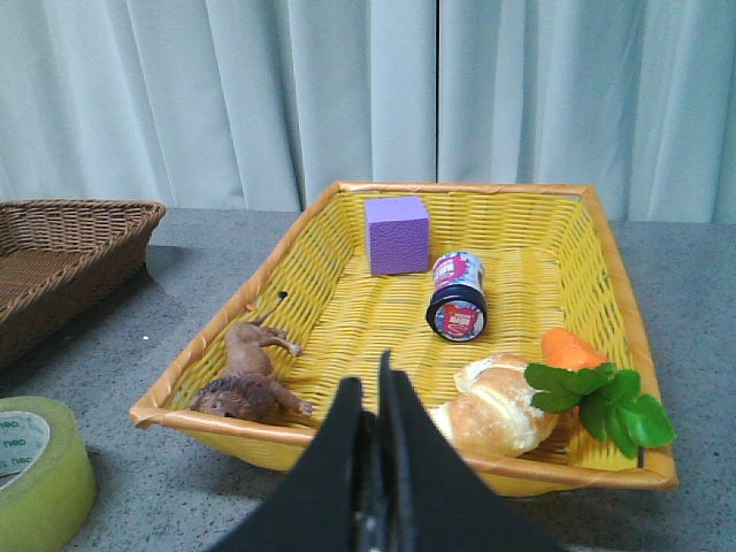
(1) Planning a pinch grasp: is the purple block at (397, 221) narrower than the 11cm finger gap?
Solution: yes
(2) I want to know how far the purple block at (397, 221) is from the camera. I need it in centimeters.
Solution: 54.7
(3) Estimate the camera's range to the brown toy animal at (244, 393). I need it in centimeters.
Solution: 35.3
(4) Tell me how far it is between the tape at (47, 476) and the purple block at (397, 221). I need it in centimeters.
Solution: 34.8
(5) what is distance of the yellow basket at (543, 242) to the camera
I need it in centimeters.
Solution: 60.7
